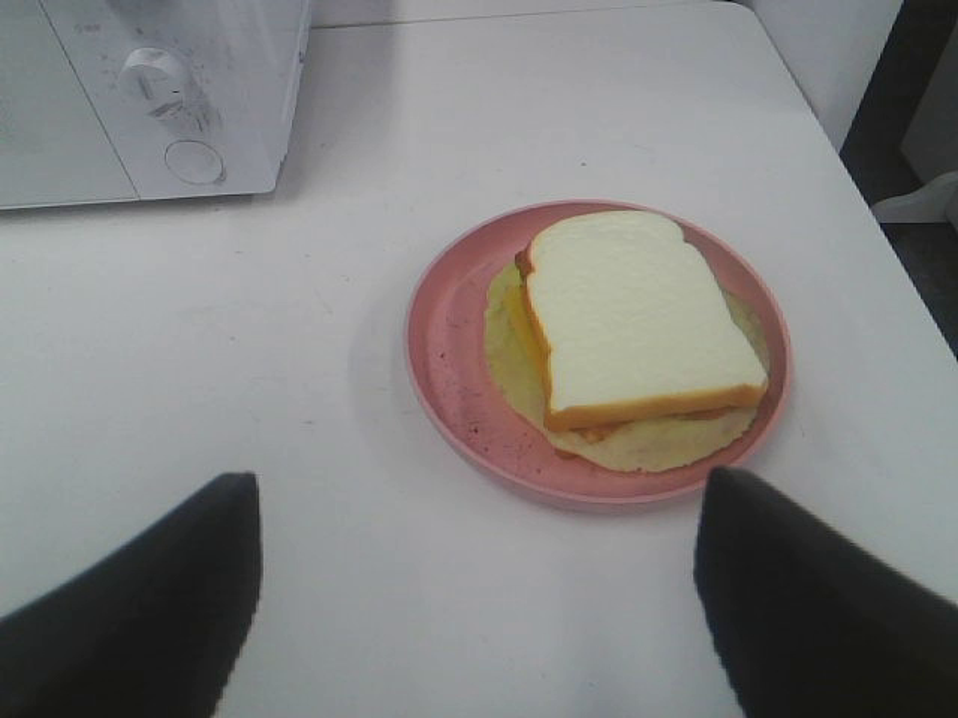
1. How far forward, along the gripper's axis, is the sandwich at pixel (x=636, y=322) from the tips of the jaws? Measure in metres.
Around 0.261 m
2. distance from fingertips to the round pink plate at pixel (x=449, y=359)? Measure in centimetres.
Around 31.3 cm
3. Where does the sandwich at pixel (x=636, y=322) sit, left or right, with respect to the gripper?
Right
